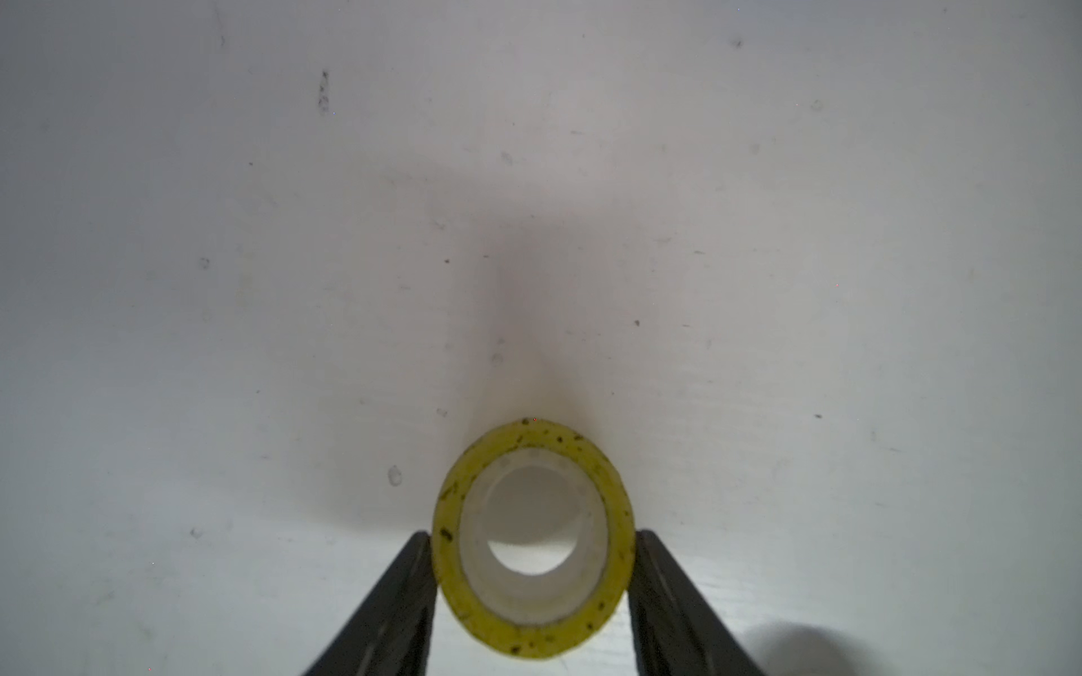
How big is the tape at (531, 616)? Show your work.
Actual span ≈ 4.8 cm
Edge pixels: (438, 582), (626, 495)
Apparent span = √((626 − 438)² + (582 − 495)²) = 207 px
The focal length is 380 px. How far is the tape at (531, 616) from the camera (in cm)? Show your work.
Distance = focal length × actual span / apparent span = 380 × 4.8 / 207 = 8.8 cm
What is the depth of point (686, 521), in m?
0.111
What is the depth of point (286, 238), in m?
0.114
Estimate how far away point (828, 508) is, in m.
0.109
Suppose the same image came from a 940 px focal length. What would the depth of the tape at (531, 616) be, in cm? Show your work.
Distance = focal length × actual span / apparent span = 940 × 4.8 / 207 = 21.8 cm
